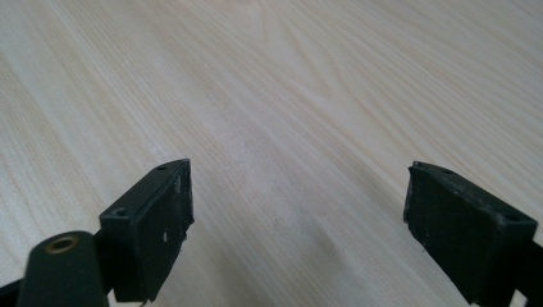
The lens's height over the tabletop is 5 inches.
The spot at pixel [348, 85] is 0 inches above the tabletop.
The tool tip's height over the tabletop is 1 inch.
